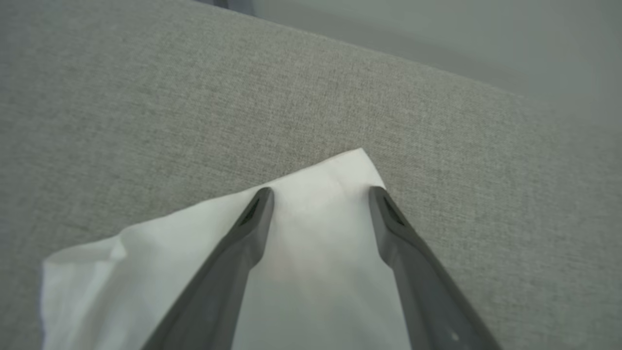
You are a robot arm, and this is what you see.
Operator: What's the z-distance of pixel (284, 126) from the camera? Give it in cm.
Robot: It's 12.6 centimeters away.
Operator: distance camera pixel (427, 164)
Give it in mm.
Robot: The depth is 129 millimeters.
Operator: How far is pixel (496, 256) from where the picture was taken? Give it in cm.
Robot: It's 11.8 centimeters away.
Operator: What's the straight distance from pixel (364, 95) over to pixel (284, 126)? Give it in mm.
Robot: ~50 millimeters
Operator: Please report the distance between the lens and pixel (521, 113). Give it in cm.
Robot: It's 14.7 centimeters away.
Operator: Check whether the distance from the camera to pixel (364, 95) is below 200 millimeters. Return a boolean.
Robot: true
